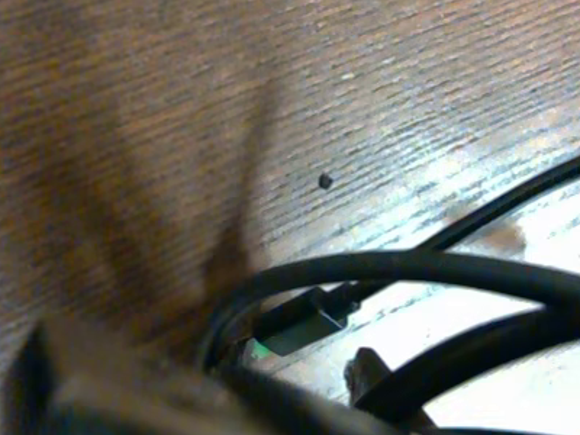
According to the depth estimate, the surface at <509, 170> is 0.119m from the camera.
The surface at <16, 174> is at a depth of 0.075m.
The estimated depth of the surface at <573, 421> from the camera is 0.162m.
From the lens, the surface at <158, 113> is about 0.081m away.
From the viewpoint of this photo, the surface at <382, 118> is 0.099m away.
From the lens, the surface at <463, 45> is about 0.104m away.
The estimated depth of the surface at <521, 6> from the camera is 0.108m.
